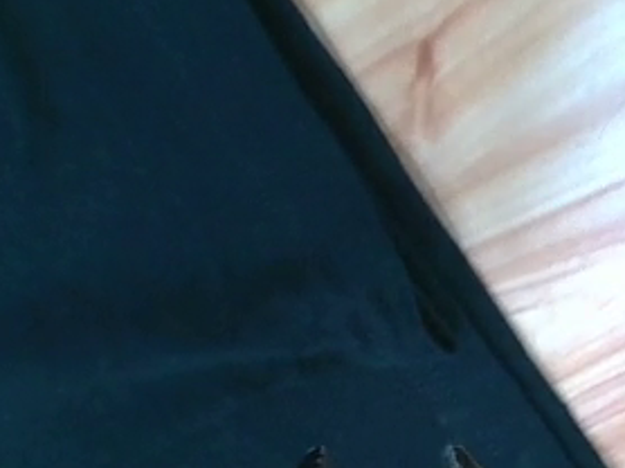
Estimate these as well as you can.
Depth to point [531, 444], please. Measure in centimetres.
18.9 cm.
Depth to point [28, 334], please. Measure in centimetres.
20.0 cm.
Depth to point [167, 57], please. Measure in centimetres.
17.4 cm.
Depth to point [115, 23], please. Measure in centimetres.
17.3 cm.
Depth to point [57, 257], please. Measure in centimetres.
19.3 cm.
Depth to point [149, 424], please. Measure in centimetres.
20.4 cm.
